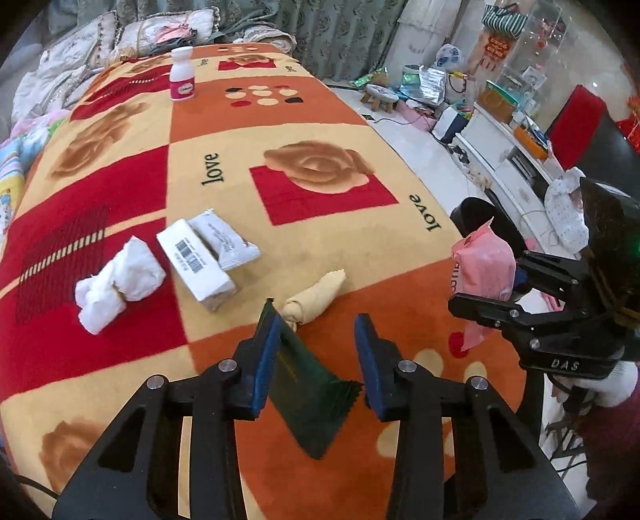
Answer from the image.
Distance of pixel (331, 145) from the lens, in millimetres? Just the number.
319
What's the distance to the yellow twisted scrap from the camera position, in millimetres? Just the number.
180
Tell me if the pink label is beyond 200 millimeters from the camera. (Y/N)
Y
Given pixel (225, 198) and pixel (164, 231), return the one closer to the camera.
pixel (164, 231)
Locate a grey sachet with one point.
(224, 240)
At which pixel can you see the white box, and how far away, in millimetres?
(196, 264), 160 millimeters
